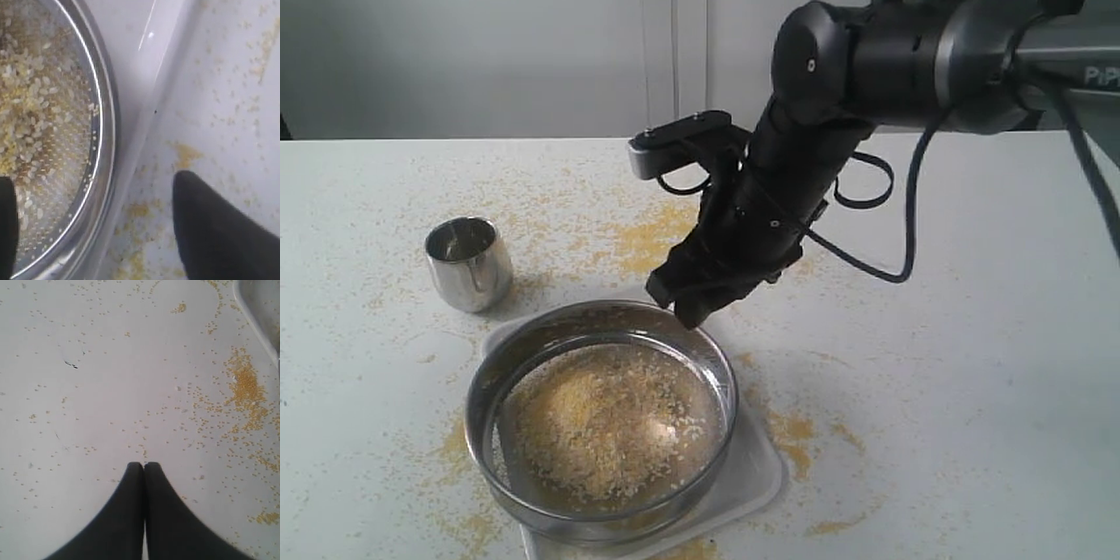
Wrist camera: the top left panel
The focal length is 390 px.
| finger-to-tray at x=168, y=40 gap (cm) | 13 |
